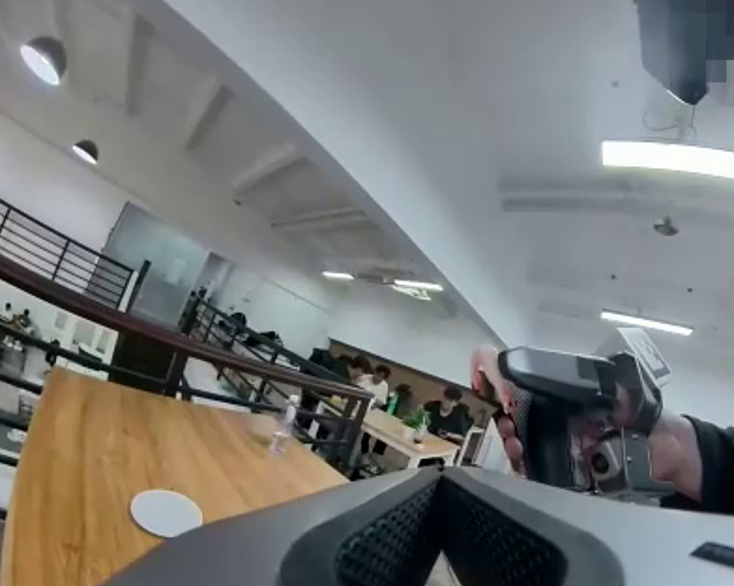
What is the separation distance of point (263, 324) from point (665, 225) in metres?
6.54

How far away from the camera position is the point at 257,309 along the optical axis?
618.1 centimetres

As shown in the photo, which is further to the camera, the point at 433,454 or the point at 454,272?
the point at 454,272

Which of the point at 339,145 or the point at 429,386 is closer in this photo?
the point at 339,145

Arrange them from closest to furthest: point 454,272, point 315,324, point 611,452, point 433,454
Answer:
1. point 611,452
2. point 433,454
3. point 454,272
4. point 315,324

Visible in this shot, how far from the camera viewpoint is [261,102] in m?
1.22

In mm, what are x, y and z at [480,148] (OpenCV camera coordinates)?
(931, -1306, 2266)

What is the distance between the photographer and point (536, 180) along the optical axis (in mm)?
2253

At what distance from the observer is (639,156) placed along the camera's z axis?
938mm

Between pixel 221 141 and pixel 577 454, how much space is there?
5613 mm

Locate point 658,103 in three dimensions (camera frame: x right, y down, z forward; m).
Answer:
(1.742, -1.341, 1.070)

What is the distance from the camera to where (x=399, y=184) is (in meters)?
1.75

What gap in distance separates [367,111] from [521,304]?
301.1 centimetres

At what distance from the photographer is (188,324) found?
524.9cm

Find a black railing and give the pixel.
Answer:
(73, 291)

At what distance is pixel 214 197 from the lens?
5.62 metres

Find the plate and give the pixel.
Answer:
(165, 512)

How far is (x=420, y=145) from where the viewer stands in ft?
6.03

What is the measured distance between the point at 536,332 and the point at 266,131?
16.285ft
